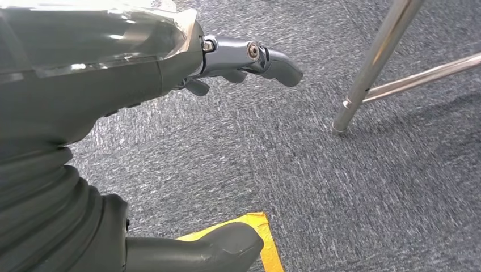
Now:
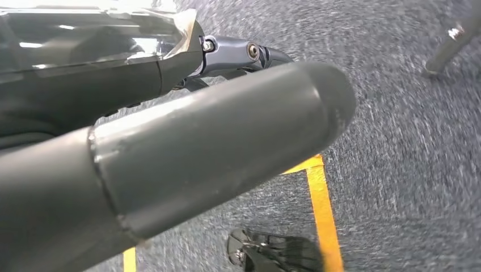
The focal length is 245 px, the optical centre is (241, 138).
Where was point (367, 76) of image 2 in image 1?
[292, 137]
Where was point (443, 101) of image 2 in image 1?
[352, 153]
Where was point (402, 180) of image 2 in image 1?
[336, 226]
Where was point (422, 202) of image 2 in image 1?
[356, 244]
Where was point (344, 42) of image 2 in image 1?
[269, 110]
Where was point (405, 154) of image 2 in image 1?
[334, 201]
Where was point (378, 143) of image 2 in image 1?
[311, 195]
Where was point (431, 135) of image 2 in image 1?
[350, 182]
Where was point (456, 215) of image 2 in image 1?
[384, 251]
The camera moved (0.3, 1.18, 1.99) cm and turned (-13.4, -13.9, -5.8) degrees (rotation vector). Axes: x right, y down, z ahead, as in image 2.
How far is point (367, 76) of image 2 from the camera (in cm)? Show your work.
Same point in image 1: (292, 137)
Lens distortion: small
Corrected for the turn = (292, 137) rotated by (13.4, 13.9, 5.8) degrees = (364, 85)
Parallax in y = 85 - 76 = 9 px, too small to triangulate
Depth by eye ≈ 41.2 cm
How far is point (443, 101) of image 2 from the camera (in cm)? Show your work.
Same point in image 1: (352, 153)
Lens distortion: small
Corrected for the turn = (352, 153) rotated by (13.4, 13.9, 5.8) degrees = (436, 109)
Parallax in y = 109 - 101 = 8 px, too small to triangulate
Depth by eye ≈ 37.8 cm
